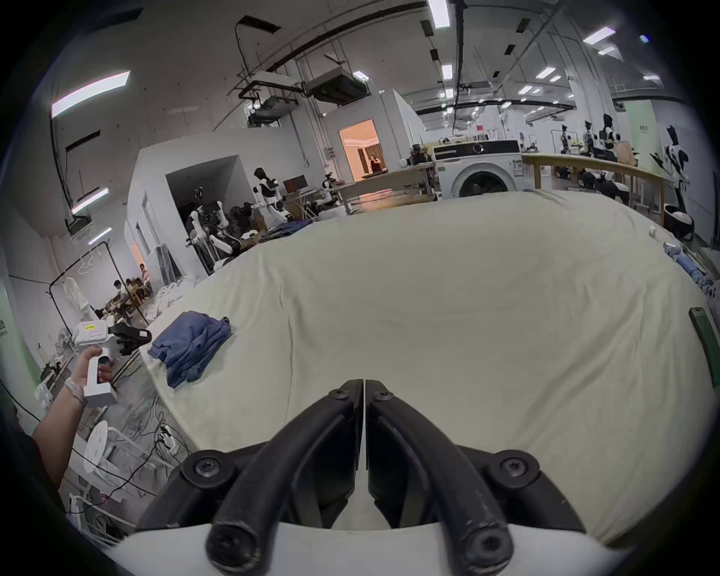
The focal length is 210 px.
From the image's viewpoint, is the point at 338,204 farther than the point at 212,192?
No

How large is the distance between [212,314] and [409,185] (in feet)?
4.88

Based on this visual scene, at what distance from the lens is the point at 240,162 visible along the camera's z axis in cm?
389.8

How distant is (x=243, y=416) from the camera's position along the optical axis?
20.4cm

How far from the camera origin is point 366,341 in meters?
0.27

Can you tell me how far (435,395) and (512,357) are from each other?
9.1cm

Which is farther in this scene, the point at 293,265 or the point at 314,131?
the point at 314,131

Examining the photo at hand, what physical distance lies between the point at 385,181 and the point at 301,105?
5.61m

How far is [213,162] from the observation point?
11.354 feet

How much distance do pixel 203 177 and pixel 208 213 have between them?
2649 mm

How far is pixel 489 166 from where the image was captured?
3.354 feet

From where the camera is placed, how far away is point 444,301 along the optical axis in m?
0.29

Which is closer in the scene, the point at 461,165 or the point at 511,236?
the point at 511,236

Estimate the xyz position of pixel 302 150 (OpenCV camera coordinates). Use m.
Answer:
(-1.665, -4.003, 5.232)

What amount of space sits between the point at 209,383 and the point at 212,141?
17.530ft

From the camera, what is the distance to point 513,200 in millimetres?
639

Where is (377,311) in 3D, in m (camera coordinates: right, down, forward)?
(0.025, 0.035, 0.314)

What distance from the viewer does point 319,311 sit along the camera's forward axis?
36.1cm

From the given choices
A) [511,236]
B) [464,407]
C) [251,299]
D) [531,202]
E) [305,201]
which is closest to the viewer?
[464,407]

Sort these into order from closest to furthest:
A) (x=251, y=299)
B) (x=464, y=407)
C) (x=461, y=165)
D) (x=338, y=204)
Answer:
(x=464, y=407) → (x=251, y=299) → (x=461, y=165) → (x=338, y=204)

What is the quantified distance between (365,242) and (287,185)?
5154mm

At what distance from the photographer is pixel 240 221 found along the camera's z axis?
4.07m

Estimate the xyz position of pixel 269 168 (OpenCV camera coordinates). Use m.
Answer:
(-2.313, -3.043, 4.561)
